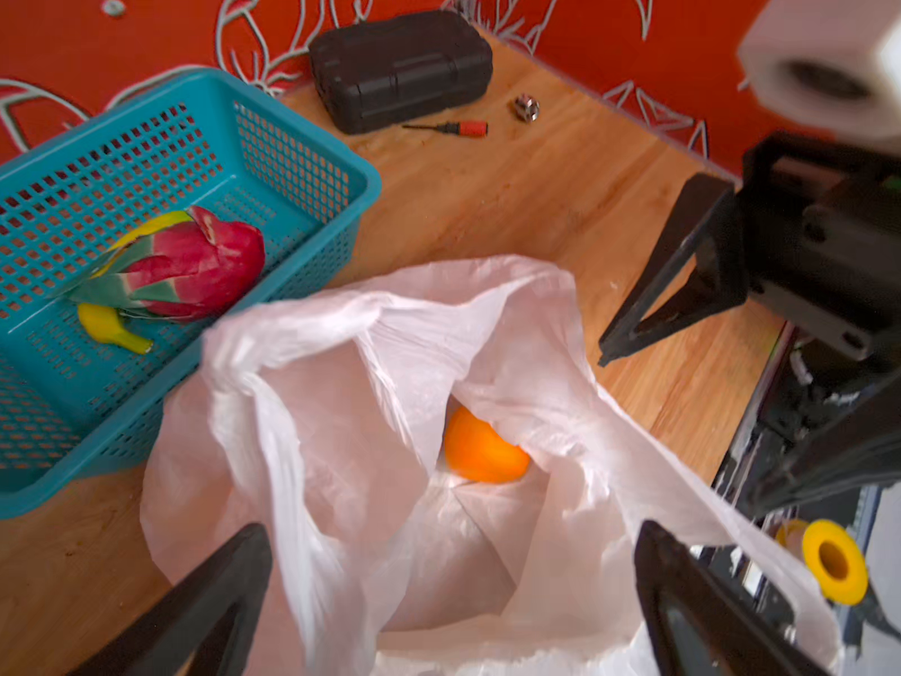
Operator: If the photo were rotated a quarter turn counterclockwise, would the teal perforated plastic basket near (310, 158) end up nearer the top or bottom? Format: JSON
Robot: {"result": "bottom"}
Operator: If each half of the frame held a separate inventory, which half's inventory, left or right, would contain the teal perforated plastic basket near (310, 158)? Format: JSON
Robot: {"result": "left"}
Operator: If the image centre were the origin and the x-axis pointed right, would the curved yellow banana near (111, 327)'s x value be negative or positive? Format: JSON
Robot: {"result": "negative"}
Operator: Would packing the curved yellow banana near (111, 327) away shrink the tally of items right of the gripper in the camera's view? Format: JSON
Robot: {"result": "no"}
